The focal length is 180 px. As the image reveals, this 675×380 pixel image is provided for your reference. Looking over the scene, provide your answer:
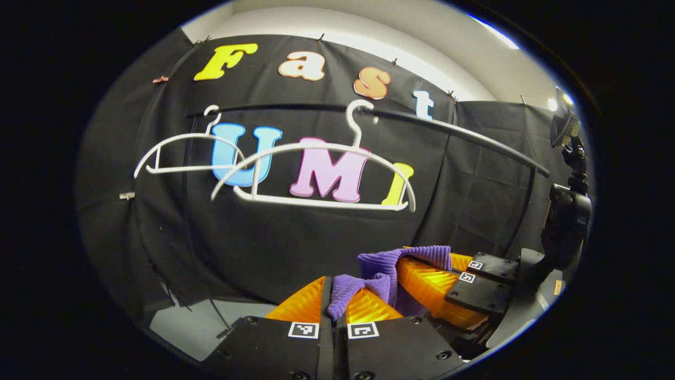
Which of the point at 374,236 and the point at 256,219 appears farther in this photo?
the point at 374,236

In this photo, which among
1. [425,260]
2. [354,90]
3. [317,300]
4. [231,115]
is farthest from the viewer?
[354,90]

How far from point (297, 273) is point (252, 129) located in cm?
82.8

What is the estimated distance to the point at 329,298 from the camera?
93 mm

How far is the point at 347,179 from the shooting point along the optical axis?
2.671ft

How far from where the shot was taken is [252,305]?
842mm

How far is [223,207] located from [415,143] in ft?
3.395

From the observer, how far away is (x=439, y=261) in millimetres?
127

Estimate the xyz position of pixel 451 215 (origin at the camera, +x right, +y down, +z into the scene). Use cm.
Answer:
(66.8, 16.3, 85.0)

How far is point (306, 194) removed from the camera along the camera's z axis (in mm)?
782

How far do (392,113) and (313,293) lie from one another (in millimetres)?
279

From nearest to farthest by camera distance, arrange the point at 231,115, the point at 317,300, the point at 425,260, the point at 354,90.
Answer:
the point at 317,300 < the point at 425,260 < the point at 231,115 < the point at 354,90

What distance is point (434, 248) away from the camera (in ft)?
0.431

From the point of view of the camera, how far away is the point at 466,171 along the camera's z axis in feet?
2.600

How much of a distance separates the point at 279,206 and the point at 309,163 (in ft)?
0.823

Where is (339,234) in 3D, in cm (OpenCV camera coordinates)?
(1.0, 24.7, 82.2)

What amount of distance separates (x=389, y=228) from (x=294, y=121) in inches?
30.72

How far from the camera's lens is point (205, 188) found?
2.101ft

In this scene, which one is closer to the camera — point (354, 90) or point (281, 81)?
point (281, 81)

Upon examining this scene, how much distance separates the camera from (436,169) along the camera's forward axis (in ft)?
3.033

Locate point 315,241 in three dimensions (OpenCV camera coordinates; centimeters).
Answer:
(-10.5, 28.2, 79.7)

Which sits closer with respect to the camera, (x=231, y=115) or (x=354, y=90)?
(x=231, y=115)

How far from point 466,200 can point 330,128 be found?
845 millimetres
